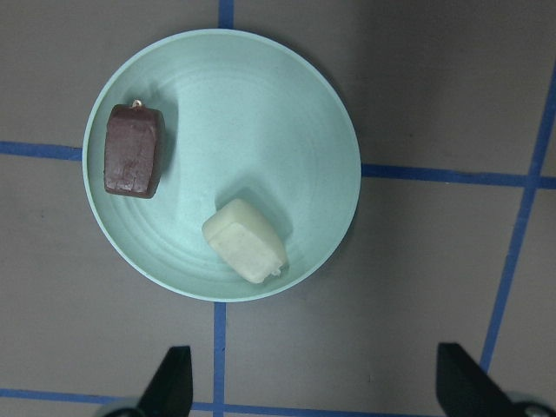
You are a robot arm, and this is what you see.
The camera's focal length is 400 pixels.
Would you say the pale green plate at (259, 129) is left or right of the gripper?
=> left
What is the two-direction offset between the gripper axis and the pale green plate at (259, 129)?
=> left 2.8 centimeters / up 10.2 centimeters
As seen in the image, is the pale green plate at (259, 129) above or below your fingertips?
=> above
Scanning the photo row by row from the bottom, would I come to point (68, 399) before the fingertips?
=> yes
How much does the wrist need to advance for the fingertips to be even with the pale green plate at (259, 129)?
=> 15.0 centimeters
